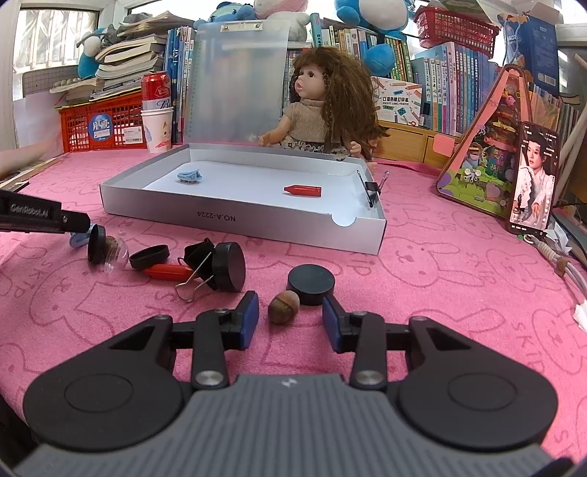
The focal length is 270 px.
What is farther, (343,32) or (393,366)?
(343,32)

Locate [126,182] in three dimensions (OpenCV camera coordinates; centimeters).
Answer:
(-20.8, -6.6, 29.8)

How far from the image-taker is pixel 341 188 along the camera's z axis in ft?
1.23

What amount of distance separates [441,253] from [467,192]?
202mm

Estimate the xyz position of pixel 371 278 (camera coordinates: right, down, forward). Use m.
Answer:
(0.065, 0.035, 0.210)

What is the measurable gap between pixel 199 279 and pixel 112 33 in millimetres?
829

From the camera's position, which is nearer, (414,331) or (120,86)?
(414,331)

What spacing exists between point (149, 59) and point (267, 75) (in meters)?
0.29

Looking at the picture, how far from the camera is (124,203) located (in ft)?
0.83

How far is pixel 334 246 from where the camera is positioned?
0.24 metres

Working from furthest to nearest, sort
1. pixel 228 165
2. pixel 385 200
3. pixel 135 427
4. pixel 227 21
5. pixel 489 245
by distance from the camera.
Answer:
pixel 227 21
pixel 228 165
pixel 385 200
pixel 489 245
pixel 135 427

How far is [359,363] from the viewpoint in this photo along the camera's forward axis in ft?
0.21

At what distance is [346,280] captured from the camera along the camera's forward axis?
0.21 metres

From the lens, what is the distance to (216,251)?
6.79 inches

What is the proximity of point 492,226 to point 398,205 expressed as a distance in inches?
6.08

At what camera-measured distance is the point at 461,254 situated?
25.0 cm

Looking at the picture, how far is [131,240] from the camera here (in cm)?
22.8

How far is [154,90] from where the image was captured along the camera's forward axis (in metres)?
0.47

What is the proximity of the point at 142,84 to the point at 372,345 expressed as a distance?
2.052 feet

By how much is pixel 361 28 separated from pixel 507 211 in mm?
506

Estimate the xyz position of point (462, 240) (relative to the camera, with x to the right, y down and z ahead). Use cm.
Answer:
(20.3, 0.7, 27.7)

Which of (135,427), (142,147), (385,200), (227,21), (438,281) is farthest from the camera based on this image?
(142,147)

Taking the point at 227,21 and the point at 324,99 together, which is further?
the point at 227,21
